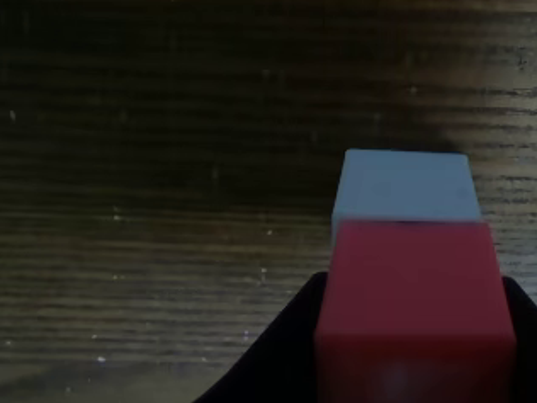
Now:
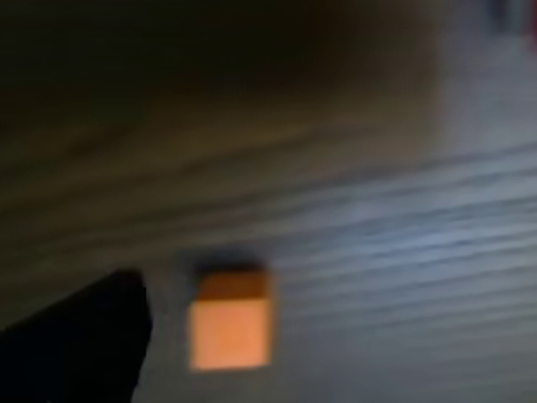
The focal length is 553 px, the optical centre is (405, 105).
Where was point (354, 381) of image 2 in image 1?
out of view
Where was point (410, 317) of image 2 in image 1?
out of view
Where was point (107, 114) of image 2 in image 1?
out of view
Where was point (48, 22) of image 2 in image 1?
out of view
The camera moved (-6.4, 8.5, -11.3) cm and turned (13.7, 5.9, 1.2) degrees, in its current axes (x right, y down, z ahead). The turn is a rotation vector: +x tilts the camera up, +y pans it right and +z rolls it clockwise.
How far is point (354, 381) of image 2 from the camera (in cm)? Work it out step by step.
Same point in image 1: out of view, so can't triangulate
Depth by eye ≈ 23.1 cm
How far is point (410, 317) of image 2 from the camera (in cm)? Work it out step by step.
Same point in image 1: out of view, so can't triangulate
Depth by eye ≈ 23.1 cm
